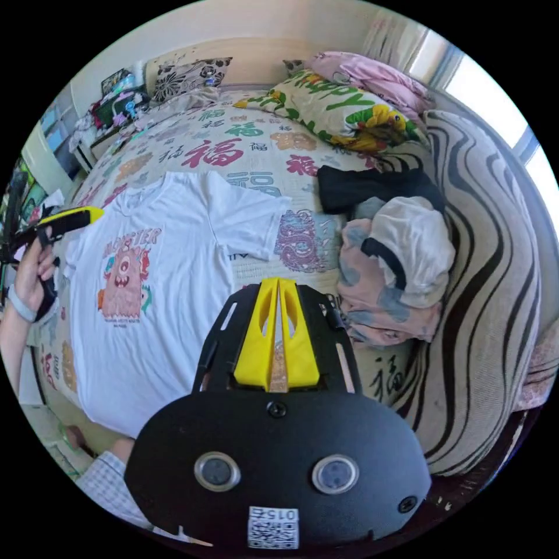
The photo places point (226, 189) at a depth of 33.2 centimetres.
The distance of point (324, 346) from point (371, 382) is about 30.0 centimetres.
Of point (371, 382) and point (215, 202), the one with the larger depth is point (215, 202).
